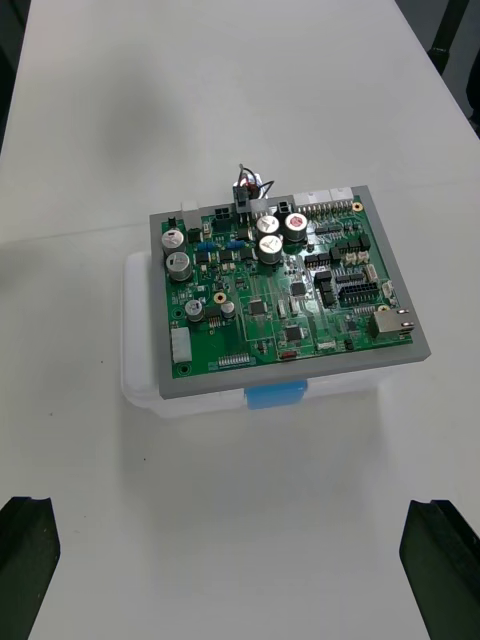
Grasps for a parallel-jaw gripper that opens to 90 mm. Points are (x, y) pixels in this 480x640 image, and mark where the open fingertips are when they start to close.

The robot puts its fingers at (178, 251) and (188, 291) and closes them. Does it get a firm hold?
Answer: No

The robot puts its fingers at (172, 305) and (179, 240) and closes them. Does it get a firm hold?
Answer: No

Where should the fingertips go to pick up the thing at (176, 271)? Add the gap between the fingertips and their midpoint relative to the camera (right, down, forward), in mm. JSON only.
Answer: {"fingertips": [[156, 279], [205, 264]], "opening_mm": 40, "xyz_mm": [-42, -39, 311]}

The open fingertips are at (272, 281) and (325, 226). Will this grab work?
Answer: No

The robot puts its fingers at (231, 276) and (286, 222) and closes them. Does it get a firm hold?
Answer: No

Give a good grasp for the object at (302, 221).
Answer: [[243, 240], [317, 245]]

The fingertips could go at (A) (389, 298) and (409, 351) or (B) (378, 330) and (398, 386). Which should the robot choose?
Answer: A

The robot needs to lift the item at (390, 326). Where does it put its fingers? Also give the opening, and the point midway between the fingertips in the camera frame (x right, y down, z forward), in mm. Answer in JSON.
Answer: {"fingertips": [[384, 301], [401, 351]], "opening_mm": 40, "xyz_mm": [114, 3, 283]}

